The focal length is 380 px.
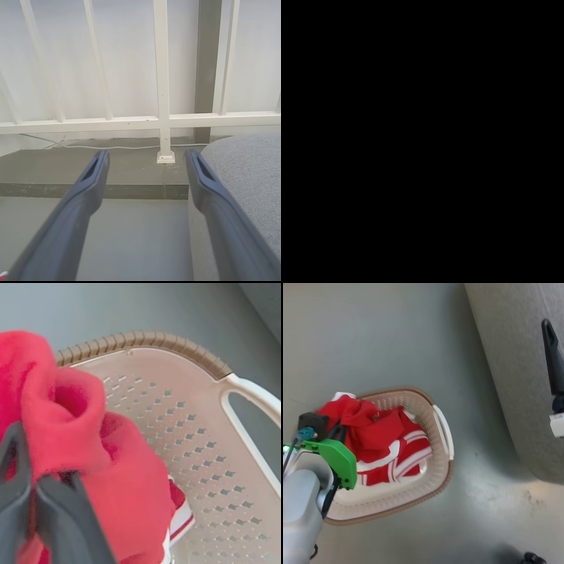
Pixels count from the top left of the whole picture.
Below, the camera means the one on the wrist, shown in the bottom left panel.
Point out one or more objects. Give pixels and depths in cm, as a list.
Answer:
- basket (222, 495): 30.3 cm

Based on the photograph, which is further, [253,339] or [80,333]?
[253,339]

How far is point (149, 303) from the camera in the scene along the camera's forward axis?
0.46 meters

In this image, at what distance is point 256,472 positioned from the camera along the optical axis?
278mm

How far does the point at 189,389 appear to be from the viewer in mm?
280

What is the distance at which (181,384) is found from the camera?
0.28m

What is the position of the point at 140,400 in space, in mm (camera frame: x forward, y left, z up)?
(302, 1, 18)

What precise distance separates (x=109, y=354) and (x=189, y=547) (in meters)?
0.18

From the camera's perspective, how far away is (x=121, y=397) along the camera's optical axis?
301 millimetres

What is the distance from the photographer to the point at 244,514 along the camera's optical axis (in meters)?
0.29

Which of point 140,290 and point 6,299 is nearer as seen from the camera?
point 6,299

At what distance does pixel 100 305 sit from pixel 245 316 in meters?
0.18

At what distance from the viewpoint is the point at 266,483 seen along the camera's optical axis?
0.904 ft

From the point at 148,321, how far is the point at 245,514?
247mm

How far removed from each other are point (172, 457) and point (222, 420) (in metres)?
0.06

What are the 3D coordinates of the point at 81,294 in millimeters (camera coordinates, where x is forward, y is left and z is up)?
(425, 64, 146)

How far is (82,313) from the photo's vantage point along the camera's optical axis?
41.9cm
